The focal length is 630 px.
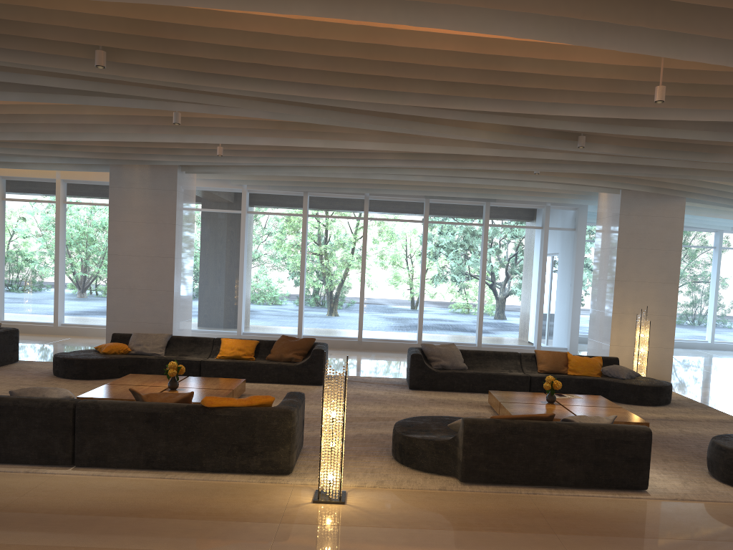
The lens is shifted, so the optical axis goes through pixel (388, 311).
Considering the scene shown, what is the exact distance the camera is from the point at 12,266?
14.5 meters

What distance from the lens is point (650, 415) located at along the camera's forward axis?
8892 mm

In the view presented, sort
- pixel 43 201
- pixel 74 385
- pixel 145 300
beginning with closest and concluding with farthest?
pixel 74 385, pixel 145 300, pixel 43 201

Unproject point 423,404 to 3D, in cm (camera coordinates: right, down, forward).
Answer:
(48, 129, 879)

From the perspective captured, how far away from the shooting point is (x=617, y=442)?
18.1ft

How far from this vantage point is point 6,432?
213 inches

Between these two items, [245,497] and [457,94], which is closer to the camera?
[245,497]

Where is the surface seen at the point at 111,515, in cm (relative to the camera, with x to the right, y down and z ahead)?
(-198, 146, 454)

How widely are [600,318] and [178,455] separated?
9584 millimetres

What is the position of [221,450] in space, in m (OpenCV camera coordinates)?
(-1.44, 1.19, 5.47)

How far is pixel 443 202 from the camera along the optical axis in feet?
47.6

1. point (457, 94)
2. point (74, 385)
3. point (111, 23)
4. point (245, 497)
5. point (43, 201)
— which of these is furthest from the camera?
point (43, 201)

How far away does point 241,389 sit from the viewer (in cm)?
862

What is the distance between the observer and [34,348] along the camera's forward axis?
481 inches

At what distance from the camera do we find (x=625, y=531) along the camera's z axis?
4.72 metres

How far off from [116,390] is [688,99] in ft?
23.2

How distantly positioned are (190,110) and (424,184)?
6965 millimetres

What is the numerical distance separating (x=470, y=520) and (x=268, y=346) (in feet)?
20.7

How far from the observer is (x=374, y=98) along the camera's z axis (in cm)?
630

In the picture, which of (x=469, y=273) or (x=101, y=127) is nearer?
(x=101, y=127)

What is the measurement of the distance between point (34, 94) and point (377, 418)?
536 centimetres

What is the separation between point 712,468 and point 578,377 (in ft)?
12.8

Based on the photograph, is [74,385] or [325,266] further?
[325,266]
